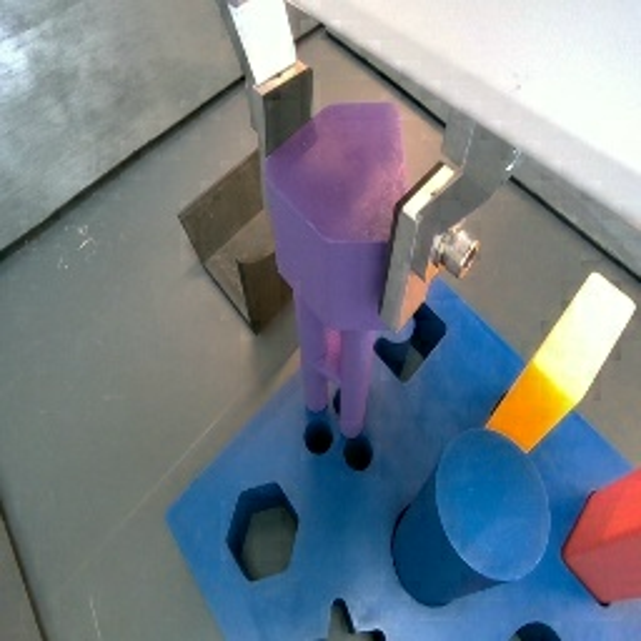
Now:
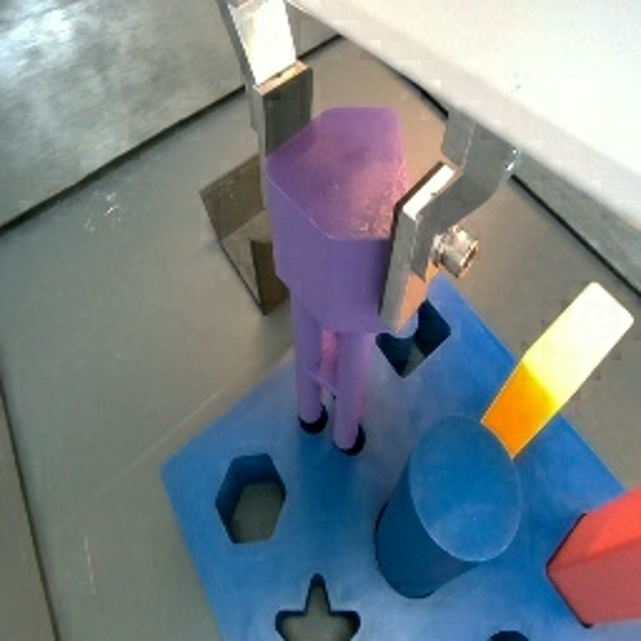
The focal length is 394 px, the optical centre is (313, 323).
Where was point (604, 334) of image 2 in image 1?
[610, 324]
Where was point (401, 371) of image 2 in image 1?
[400, 376]
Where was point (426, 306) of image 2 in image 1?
[423, 308]
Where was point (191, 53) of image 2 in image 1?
[155, 70]
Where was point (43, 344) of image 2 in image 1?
[25, 396]
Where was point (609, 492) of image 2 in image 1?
[616, 468]
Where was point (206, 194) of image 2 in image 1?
[185, 216]
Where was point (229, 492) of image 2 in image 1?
[238, 526]
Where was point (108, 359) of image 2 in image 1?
[97, 402]
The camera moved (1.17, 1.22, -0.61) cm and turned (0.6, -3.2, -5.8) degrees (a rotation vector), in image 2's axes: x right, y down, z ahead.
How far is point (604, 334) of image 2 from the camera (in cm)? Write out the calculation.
In image 1: (610, 324)
Lens distortion: small
Corrected for the turn = (610, 324) rotated by (-0.6, 3.2, 5.8) degrees = (644, 361)
Shift in x = 644 - 604 = 40 px
Pixels from centre = 644 - 313 = 331 px
Depth = (focal length * move right - pixels from centre * move ahead) / shift = (394 * 1.17 - 331 * (-0.61)) / 40 = (460.98 - (-201.91)) / 40 = 662.89 / 40 = 16.6 cm
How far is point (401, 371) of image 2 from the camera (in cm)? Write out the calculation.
In image 1: (400, 376)
Lens distortion: small, but non-square pixels can throw off triangulation
Depth: about 32.1 cm
